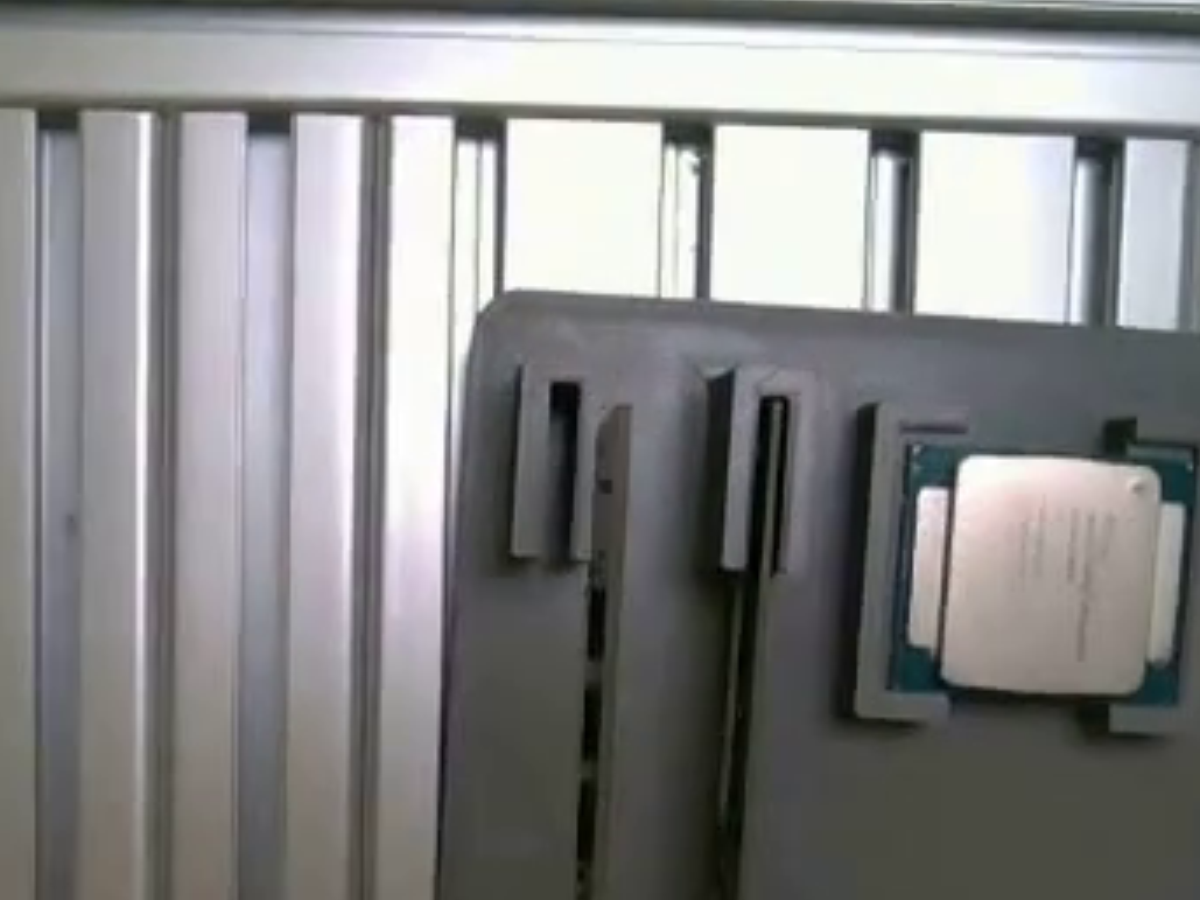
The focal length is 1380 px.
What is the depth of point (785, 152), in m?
0.263
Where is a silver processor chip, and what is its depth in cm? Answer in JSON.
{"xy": [1051, 537], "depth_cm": 24.3}
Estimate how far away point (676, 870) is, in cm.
26.1
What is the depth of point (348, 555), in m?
0.267
